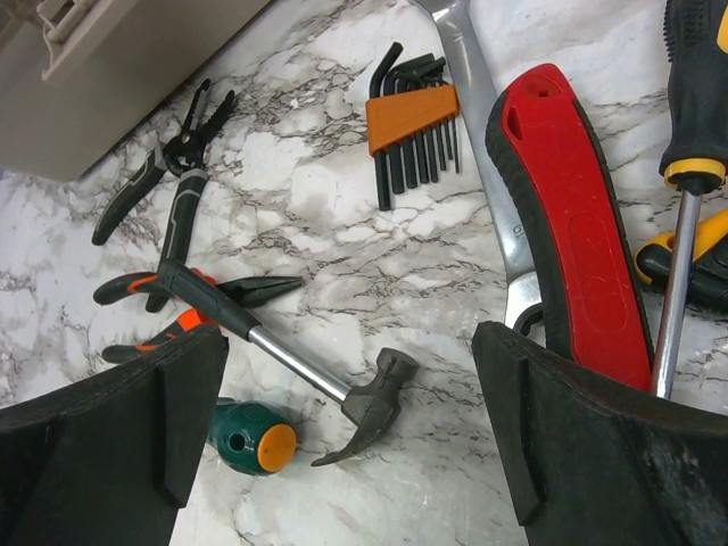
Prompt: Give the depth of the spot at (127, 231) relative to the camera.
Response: 0.359 m

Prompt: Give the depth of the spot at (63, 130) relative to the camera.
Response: 0.356 m

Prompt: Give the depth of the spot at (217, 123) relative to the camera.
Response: 0.319 m

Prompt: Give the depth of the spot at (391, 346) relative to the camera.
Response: 0.213 m

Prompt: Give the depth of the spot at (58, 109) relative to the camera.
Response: 0.337 m

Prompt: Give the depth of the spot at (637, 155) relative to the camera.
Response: 0.175 m

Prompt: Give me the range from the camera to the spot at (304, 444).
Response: 0.226 m

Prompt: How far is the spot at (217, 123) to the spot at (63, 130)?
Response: 0.144 m

